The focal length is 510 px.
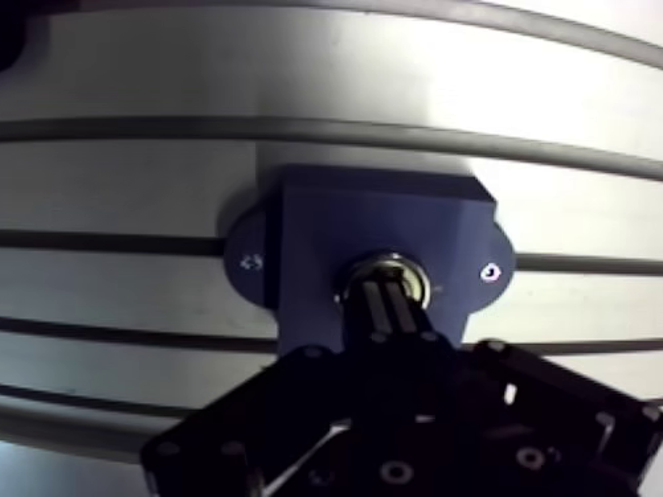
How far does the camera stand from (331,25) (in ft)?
0.536

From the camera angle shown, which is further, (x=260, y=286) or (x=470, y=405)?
(x=260, y=286)

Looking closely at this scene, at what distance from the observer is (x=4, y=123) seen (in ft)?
0.569

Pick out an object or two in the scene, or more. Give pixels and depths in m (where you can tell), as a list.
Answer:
- bearing (380, 262): 0.174 m
- counter (129, 172): 0.183 m
- small bright screw (491, 271)
- housing (380, 218): 0.172 m

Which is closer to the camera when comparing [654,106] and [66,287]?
[654,106]

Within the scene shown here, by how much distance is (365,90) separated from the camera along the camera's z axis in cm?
17.5

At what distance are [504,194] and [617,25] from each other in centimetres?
8.6

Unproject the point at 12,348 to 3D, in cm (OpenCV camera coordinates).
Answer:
(-16.5, 5.2, 22.2)

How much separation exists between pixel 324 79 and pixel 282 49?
18 mm

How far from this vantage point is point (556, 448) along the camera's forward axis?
3.63 inches

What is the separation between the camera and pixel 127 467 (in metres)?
0.251

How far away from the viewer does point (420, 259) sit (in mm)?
179

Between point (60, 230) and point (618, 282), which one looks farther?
point (618, 282)

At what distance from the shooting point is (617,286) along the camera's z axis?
0.225 meters

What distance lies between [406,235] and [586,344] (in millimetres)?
145

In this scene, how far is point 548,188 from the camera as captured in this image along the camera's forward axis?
19.8 cm

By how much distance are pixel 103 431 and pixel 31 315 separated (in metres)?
0.085

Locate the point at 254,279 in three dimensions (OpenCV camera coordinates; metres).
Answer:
(-0.030, 0.012, 0.197)
